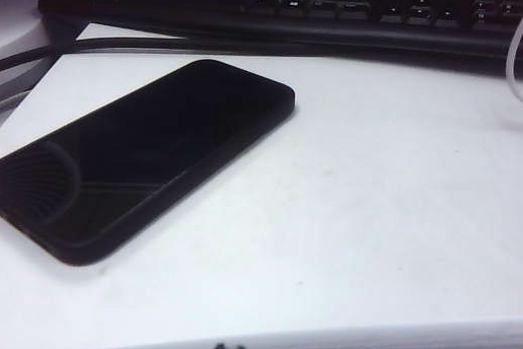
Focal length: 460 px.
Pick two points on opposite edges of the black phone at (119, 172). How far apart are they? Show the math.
Real size ≈ 16.7 cm
Opposite edges: (15, 226), (288, 87)
Size in pixels = √((288 - 15)² + (226 - 87)²) = 306 px
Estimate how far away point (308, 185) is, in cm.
23.4
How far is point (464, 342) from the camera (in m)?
0.175
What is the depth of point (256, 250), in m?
0.200
